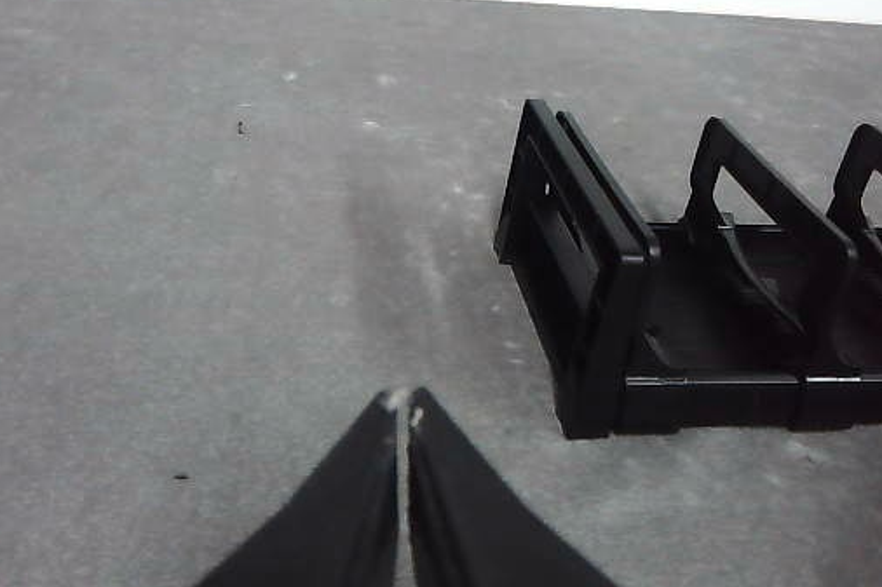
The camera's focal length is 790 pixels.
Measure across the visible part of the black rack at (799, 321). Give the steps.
Real size ≈ 12.8 cm
Edge pixels: (721, 121), (721, 424)
Apparent size = 424 - 121 = 303 px
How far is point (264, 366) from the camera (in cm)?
29.8
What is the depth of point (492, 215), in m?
0.408
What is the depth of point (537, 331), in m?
0.330
